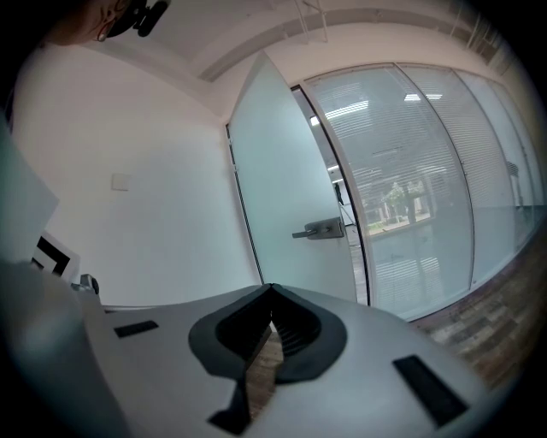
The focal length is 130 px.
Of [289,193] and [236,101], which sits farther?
[236,101]

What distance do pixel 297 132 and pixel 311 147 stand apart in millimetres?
116

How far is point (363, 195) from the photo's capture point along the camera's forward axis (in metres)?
0.794

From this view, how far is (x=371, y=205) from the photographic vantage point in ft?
2.550

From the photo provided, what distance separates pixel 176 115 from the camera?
2.380ft

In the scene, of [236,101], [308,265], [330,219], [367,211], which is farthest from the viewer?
[236,101]

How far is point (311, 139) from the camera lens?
1.522ft

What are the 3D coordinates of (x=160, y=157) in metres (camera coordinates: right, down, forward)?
(-0.712, -0.386, 0.608)

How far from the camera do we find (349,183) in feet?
2.692

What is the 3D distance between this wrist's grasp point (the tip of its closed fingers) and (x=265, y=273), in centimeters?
108.4

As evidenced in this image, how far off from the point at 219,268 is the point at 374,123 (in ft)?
5.285

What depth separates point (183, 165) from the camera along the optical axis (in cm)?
76.5

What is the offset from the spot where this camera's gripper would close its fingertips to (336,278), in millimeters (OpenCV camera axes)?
(274, 201, 390)

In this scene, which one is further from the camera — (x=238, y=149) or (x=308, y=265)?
(x=238, y=149)

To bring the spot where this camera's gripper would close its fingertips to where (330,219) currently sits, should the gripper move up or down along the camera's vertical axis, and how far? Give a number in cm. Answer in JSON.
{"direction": "up", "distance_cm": 5.3}

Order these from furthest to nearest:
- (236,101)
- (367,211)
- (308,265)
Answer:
(236,101) > (367,211) > (308,265)

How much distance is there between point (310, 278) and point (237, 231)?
753 millimetres

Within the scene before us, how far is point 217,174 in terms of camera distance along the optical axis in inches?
41.94

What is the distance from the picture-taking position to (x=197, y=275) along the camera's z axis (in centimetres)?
68.5

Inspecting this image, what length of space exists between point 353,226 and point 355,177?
349 mm

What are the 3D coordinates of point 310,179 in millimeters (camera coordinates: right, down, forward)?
(153, -169, 518)

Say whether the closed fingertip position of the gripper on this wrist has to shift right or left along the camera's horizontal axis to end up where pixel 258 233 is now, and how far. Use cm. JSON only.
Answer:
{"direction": "left", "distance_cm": 12.1}

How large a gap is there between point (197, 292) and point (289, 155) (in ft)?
3.029

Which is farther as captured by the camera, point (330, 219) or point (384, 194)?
point (384, 194)

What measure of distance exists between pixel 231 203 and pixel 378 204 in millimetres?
1190

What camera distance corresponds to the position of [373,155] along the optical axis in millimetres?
742

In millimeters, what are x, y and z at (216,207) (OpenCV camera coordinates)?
(-460, -96, 984)
